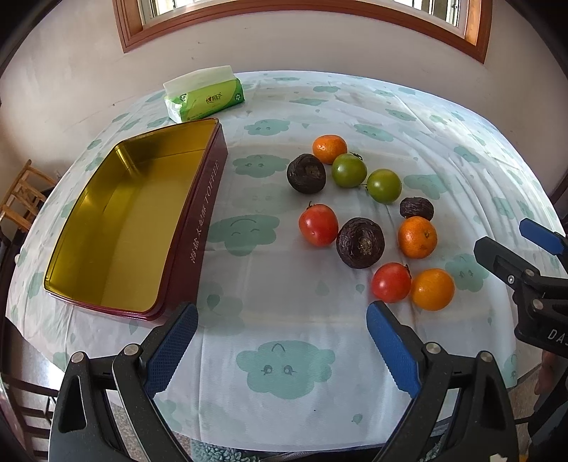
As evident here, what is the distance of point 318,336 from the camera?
15.0 cm

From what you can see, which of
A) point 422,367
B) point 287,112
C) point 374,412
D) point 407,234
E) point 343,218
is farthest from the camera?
point 287,112

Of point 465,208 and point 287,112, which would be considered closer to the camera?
point 465,208

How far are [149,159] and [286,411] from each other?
0.350 m

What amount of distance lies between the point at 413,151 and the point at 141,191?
0.384 meters

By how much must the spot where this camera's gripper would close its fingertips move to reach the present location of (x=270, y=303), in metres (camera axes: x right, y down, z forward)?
(-0.009, 0.013, 0.034)

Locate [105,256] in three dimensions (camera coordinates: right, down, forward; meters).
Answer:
(-0.199, 0.016, 0.187)

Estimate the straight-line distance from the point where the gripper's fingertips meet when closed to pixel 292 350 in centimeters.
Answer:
4.8

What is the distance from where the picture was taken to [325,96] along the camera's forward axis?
354mm

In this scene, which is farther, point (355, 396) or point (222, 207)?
point (222, 207)

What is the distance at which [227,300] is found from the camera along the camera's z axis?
0.167 metres

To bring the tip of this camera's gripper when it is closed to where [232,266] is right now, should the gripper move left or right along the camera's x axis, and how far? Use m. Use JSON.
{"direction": "left", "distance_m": 0.042}

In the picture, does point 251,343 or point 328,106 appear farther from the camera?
point 328,106

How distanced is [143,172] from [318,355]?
307 millimetres

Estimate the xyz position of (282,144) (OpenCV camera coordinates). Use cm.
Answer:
(-0.1, -12.6, 26.6)

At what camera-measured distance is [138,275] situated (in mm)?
176

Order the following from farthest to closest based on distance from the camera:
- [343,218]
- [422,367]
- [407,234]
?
[343,218], [407,234], [422,367]

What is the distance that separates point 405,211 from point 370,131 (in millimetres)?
176

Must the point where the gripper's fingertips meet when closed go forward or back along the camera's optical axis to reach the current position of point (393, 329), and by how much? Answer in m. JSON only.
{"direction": "back", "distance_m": 0.050}

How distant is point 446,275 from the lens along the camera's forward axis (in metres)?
0.142

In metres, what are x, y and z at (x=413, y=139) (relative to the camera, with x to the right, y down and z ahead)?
(0.215, -0.168, 0.283)

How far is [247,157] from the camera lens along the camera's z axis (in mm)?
255

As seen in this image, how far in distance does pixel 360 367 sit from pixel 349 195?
16.4cm

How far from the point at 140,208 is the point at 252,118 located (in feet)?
0.713

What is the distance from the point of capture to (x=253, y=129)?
0.289 metres

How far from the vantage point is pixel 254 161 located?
0.250 meters

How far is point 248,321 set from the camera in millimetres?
158
